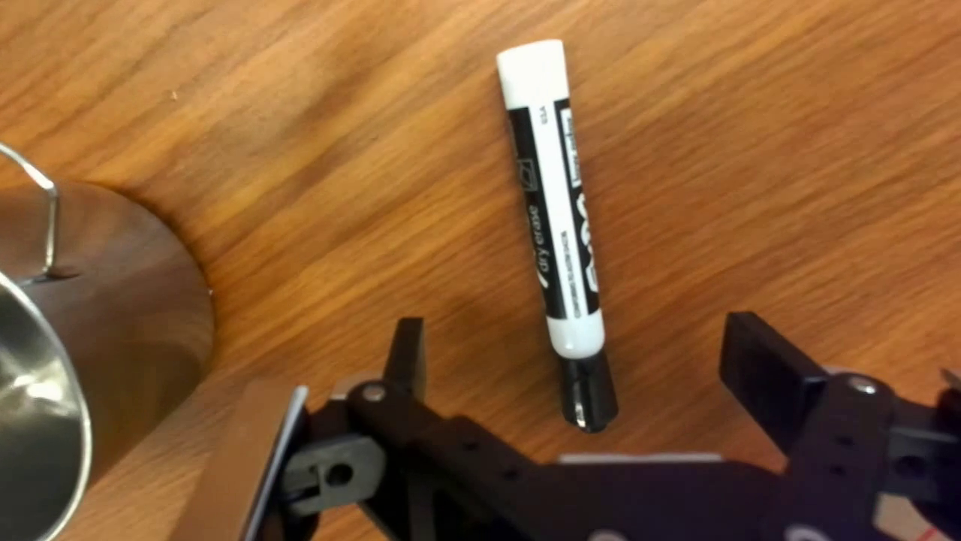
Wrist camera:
Measured across, the black marker @ column 556, row 219 comes to 1.9 centimeters.
The black marker @ column 556, row 219 is at a depth of 16.9 centimeters.
The longest visible dimension of the black marker @ column 556, row 219 is 12.7 centimeters.
